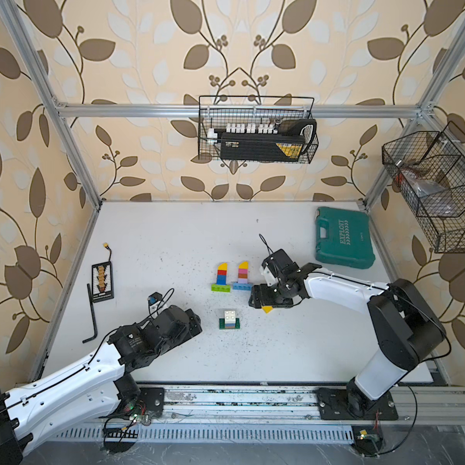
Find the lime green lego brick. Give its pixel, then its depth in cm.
(214, 288), 95.7 cm
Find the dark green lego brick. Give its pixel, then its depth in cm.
(237, 325), 88.4 cm
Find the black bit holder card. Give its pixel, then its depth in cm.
(102, 274), 99.1 cm
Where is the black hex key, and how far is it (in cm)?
(90, 300), 94.1 cm
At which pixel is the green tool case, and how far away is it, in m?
(343, 236), 1.040 m
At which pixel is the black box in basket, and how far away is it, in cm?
(286, 143), 84.3 cm
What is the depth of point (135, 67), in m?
0.845
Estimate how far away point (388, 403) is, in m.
0.752
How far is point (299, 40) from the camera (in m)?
0.784
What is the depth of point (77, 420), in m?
0.552
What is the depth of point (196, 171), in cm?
113.5
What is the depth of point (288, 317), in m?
0.905
